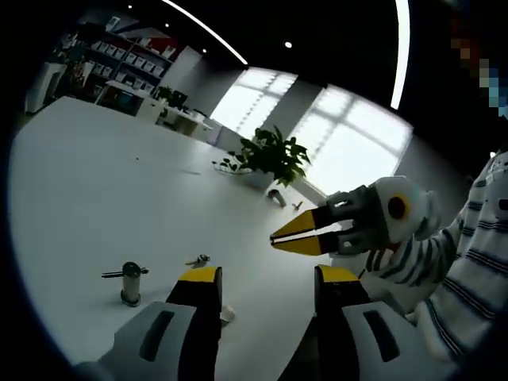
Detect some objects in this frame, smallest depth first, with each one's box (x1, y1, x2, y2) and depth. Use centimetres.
1. small white object: [220, 306, 236, 323]; 13.2 cm
2. green potted plant: [213, 125, 310, 188]; 89.2 cm
3. small metal part: [267, 189, 287, 208]; 94.1 cm
4. green potted plant: [156, 86, 173, 102]; 223.8 cm

